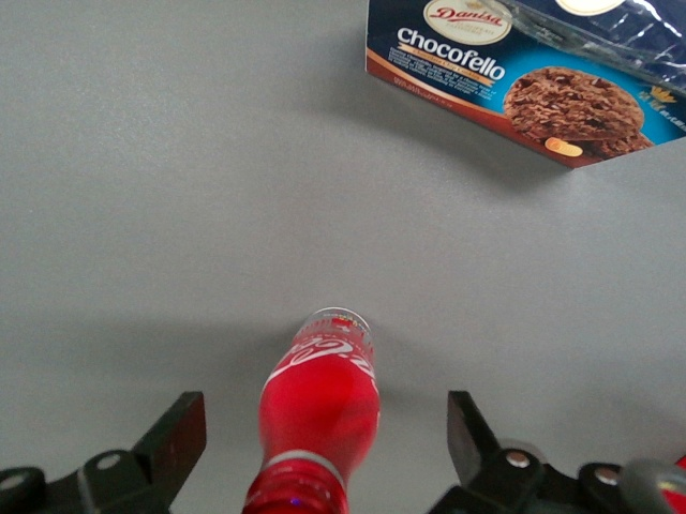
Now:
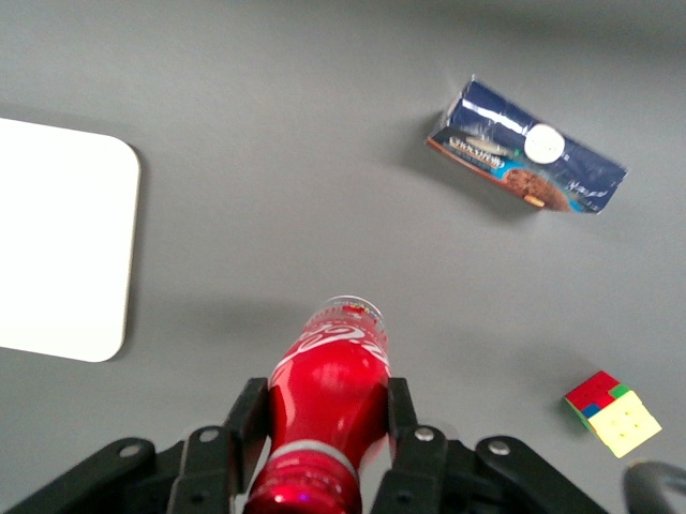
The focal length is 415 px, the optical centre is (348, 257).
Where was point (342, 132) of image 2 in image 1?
[227, 65]
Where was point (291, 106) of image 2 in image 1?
[140, 30]
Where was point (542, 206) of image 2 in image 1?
[579, 154]
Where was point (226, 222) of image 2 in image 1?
[51, 229]
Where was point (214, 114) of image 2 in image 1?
[16, 51]
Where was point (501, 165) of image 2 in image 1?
[499, 72]
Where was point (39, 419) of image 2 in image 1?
out of view
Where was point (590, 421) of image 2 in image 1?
out of view
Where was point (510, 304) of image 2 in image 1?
[537, 332]
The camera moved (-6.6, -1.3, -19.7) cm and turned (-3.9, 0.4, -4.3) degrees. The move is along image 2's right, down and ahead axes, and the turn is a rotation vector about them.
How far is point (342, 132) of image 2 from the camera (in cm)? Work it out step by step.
In image 1: (227, 65)
Lens distortion: small
Without the rotation = (227, 65) rotated by (3.9, -0.4, 4.3) degrees = (236, 20)
Parallax in y = 20 − 132 = -112 px
Pixels from centre = 20 − 257 = -237 px
Depth = (focal length × move down − pixels from centre × move ahead) ÷ parallax = (415 × (-1.3) − (-237) × (-19.7)) ÷ (-112) = (-539.5 − 4668.9) ÷ (-112) = -5208.4 ÷ (-112) = 46.5 cm
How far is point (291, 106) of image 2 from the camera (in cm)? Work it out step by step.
In image 1: (140, 30)
Lens distortion: small
Without the rotation = (140, 30) rotated by (3.9, -0.4, 4.3) degrees = (147, -25)
Parallax in x = 147 − 291 = -144 px
Pixels from centre = 147 − 348 = -201 px
Depth = (focal length × move right − pixels from centre × move ahead) ÷ parallax = (415 × (-6.6) − (-201) × (-19.7)) ÷ (-144) = (-2739 − 3959.7) ÷ (-144) = -6698.7 ÷ (-144) = 46.5 cm
